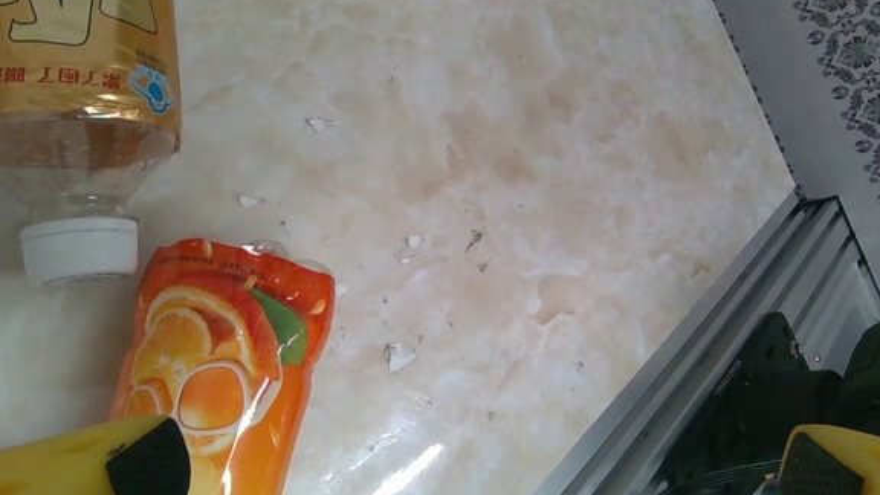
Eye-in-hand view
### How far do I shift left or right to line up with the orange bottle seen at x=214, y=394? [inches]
About 3.1 inches to the left, I think.

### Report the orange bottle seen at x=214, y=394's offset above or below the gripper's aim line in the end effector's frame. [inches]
It's 1.9 inches down in the gripper's frame.

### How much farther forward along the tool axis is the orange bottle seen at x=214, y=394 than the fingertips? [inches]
The orange bottle seen at x=214, y=394: 2.6 inches.

